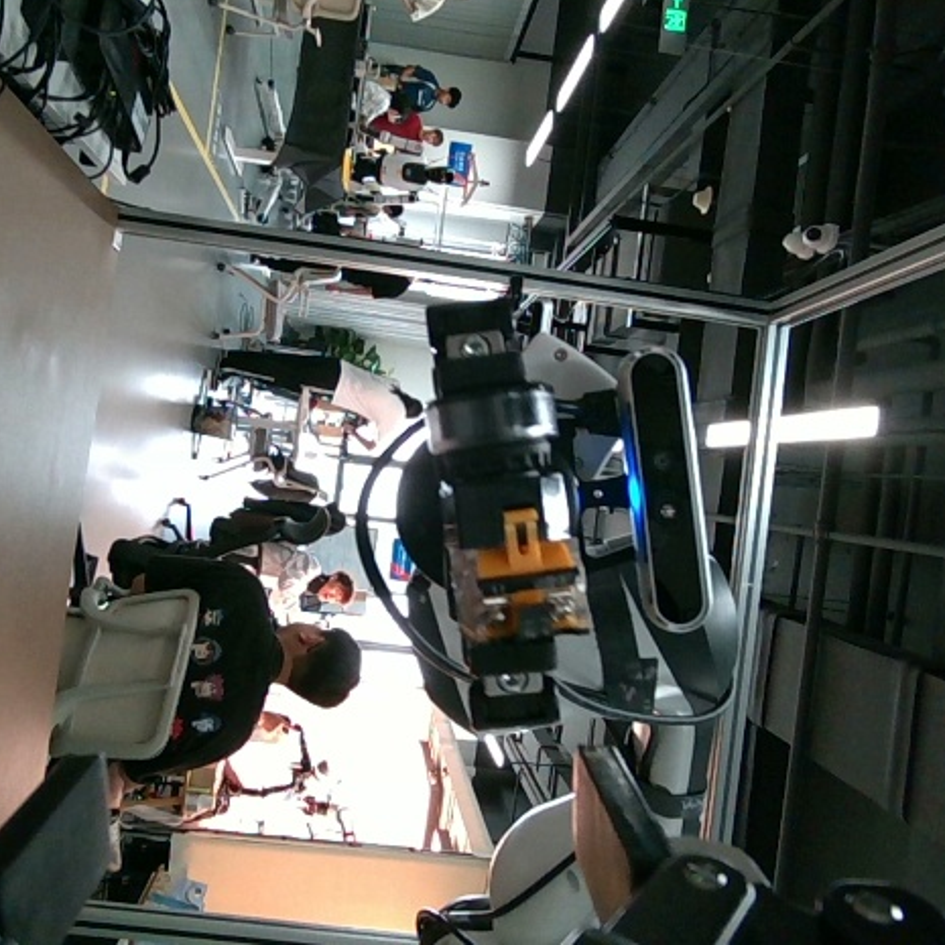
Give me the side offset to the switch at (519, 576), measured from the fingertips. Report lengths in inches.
1.7 to the right
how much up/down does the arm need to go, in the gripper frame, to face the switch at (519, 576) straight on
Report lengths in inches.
1.1 up
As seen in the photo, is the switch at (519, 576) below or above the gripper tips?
above
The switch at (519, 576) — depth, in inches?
8.3
